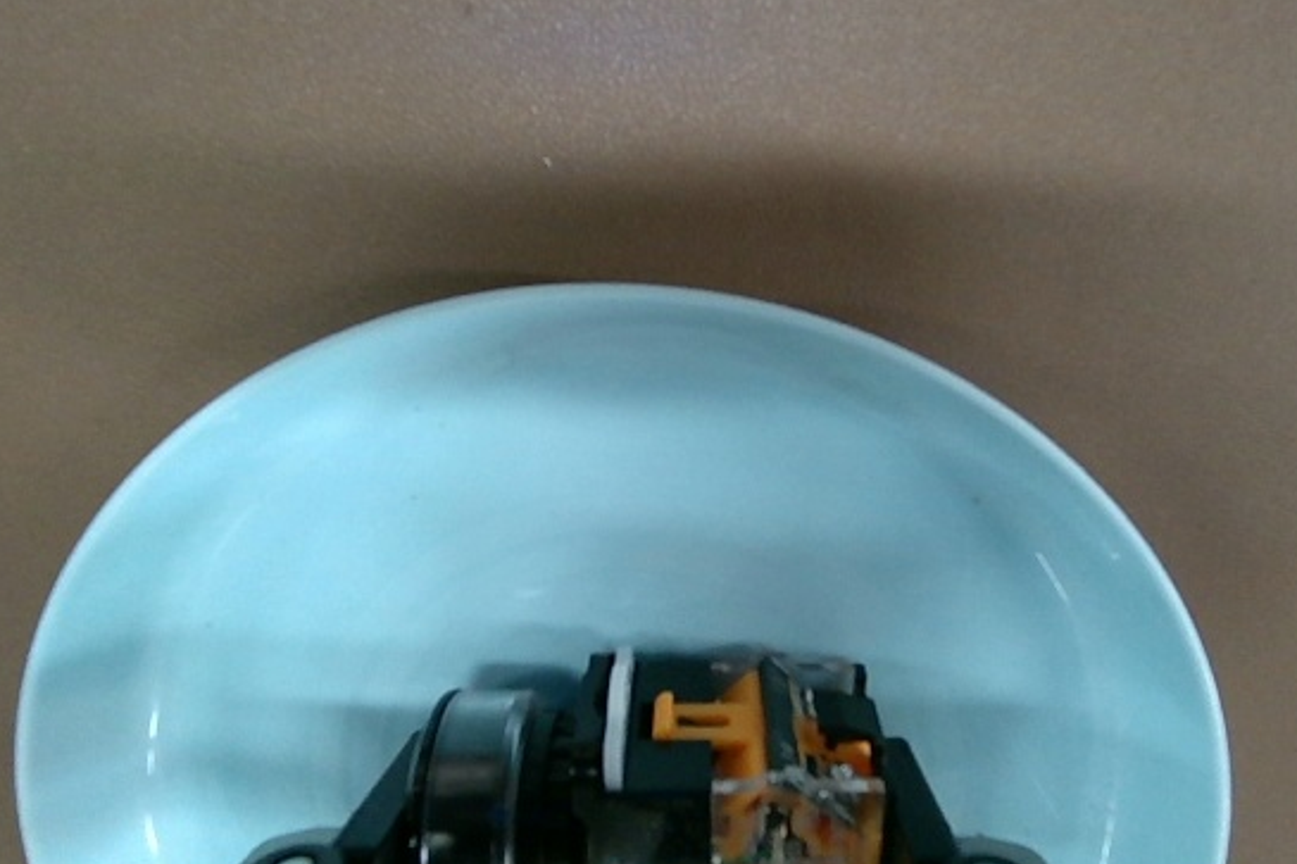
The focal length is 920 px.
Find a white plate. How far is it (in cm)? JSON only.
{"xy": [481, 486], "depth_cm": 13.8}
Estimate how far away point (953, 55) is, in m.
0.122
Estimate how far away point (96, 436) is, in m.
0.139
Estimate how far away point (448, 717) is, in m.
0.131
